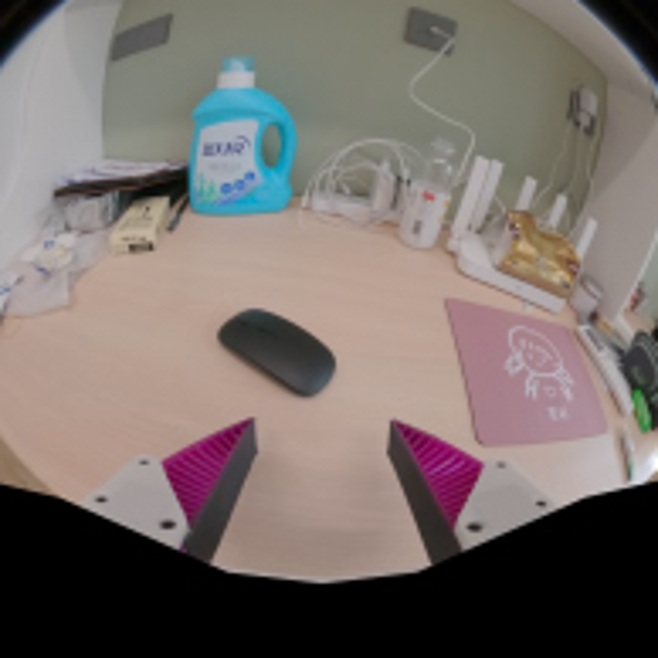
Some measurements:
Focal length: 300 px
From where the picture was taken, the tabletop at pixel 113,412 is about 0.193 metres away.
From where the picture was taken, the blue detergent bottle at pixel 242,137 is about 0.367 metres away.
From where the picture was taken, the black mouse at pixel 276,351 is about 0.247 metres away.
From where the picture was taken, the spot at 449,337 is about 0.324 metres away.
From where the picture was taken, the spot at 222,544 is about 0.146 metres away.
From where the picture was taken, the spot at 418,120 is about 0.420 metres away.
